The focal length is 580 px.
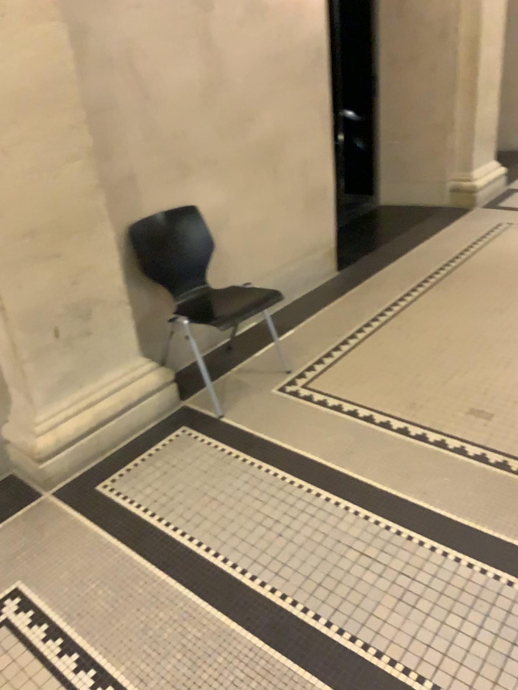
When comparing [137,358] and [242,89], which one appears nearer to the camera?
[137,358]

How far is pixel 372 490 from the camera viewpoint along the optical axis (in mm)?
2096

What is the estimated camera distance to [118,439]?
2480 mm

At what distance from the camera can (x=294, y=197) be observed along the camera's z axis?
347 centimetres

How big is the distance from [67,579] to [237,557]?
0.55m

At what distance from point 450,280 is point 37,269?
258 centimetres

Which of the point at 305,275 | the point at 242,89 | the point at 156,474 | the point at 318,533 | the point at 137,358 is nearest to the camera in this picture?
the point at 318,533

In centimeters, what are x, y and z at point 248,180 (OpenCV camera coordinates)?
(-6, -88, 314)

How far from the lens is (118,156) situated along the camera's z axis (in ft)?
8.13

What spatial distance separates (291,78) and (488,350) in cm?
183

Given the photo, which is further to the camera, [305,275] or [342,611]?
[305,275]

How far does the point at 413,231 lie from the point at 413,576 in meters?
3.41

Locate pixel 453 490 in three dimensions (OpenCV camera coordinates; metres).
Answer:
(0.68, 0.52, 2.04)

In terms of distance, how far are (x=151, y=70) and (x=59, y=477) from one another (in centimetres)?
176

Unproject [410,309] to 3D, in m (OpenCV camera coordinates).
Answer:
(0.88, -0.19, 3.37)

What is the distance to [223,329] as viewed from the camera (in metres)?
2.49

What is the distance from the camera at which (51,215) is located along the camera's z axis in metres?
2.11

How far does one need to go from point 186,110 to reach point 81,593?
6.84 ft

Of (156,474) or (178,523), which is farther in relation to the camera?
(156,474)

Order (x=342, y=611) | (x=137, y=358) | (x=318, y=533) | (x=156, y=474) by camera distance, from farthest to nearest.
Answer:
(x=137, y=358) > (x=156, y=474) > (x=318, y=533) > (x=342, y=611)

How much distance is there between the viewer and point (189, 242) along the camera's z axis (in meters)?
2.80

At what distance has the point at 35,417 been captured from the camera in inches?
87.7

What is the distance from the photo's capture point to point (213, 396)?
274cm
